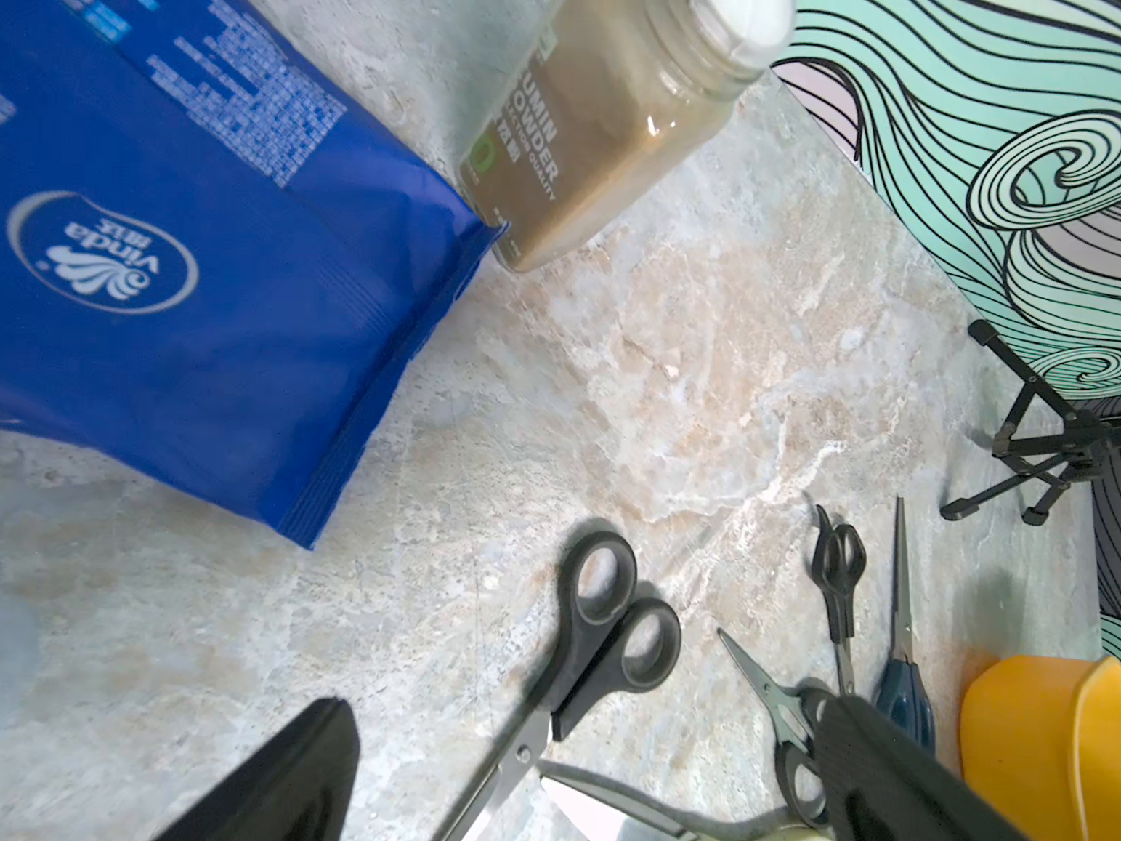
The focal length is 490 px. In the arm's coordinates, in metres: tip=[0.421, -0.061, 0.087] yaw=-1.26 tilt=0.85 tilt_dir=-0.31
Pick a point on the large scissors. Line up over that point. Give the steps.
Large scissors: pixel (593, 667)
Where the gripper would land: (454, 650)
Error right in the image ≈ 0.050 m
Error up in the image ≈ -0.011 m
Image right, in the arm's axes = (cos(yaw), sin(yaw)) = (cos(-1.26), sin(-1.26)) = (0.306, -0.952)
Image up, in the arm's axes = (-sin(yaw), cos(yaw)) = (0.952, 0.306)
Move = error right * image right + error up * image up = 0.050 * (0.306, -0.952) + (-0.011) * (0.952, 0.306) = (0.005, -0.051) m
New position = tip + move = (0.421, -0.061) + (0.005, -0.051) = (0.426, -0.112) m
Distance to move = sqrt(0.005^2 + (-0.051)^2) = 0.051 m
Already lined up (within 0.02 m)? 0.051 >= 0.02, so no
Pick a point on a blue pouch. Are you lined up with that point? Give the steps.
Blue pouch: pixel (187, 259)
Where the gripper would land: (454, 650)
Error right in the image ≈ -0.076 m
Error up in the image ≈ 0.090 m
Image right, in the arm's axes = (cos(yaw), sin(yaw)) = (cos(-1.26), sin(-1.26)) = (0.306, -0.952)
Image up, in the arm's axes = (-sin(yaw), cos(yaw)) = (0.952, 0.306)
Move = error right * image right + error up * image up = -0.076 * (0.306, -0.952) + 0.090 * (0.952, 0.306) = (0.062, 0.100) m
New position = tip + move = (0.421, -0.061) + (0.062, 0.100) = (0.483, 0.039) m
Distance to move = sqrt(0.062^2 + 0.100^2) = 0.118 m
Lined up (within 0.02 m)? 0.118 >= 0.02, so no
